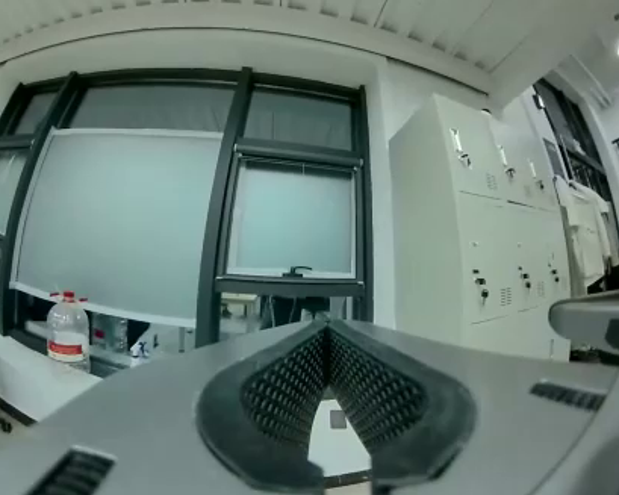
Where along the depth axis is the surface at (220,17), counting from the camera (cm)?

About 106.3cm

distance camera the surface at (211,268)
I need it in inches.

About 46.6in

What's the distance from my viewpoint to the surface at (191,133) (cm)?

About 134.5cm

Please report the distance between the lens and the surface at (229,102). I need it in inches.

About 58.4in

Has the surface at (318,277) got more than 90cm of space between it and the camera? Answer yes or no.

Yes

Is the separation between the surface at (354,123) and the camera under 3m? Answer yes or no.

Yes

